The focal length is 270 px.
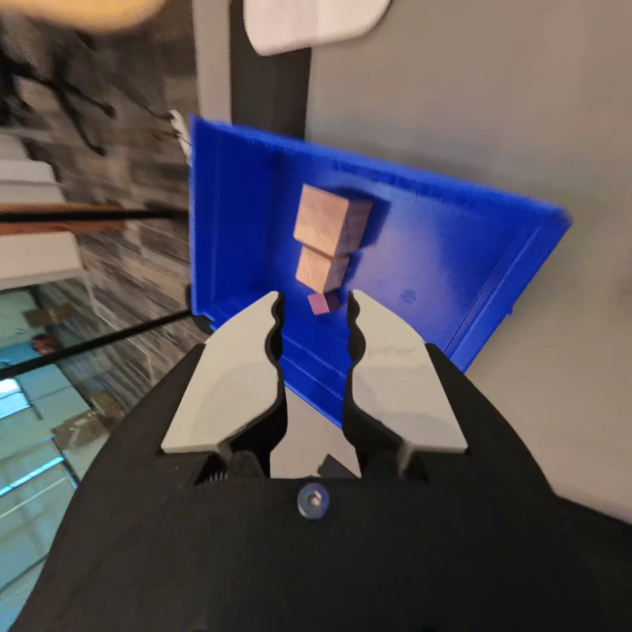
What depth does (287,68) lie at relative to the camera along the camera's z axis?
0.903 feet

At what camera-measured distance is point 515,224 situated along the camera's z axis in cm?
20.4

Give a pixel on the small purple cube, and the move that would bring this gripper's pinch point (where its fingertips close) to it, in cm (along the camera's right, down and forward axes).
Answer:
[319,304], offset (0.4, -0.3, 16.8)

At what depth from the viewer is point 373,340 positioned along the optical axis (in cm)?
9.3

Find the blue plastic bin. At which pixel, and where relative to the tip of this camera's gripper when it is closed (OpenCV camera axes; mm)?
[444, 273], offset (120, -29, 104)

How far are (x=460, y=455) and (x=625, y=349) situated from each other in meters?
0.236

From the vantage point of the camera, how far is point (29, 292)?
4.652 m

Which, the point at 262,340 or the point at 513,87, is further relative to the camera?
the point at 513,87

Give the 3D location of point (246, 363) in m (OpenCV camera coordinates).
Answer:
(-0.022, 0.015, 0.084)

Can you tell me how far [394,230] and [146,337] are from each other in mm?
3081

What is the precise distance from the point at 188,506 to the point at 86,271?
420.5 centimetres

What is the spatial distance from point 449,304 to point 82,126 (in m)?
3.095

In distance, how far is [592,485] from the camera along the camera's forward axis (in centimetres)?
23.4

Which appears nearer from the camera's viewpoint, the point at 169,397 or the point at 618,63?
the point at 169,397

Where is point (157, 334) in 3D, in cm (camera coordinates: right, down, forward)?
(-151.0, 17.8, 253.2)

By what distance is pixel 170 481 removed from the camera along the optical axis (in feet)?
0.180

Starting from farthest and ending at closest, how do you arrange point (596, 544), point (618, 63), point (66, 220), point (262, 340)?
point (66, 220) > point (596, 544) > point (618, 63) > point (262, 340)

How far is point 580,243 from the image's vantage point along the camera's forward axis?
0.624 feet

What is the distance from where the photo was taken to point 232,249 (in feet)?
1.082
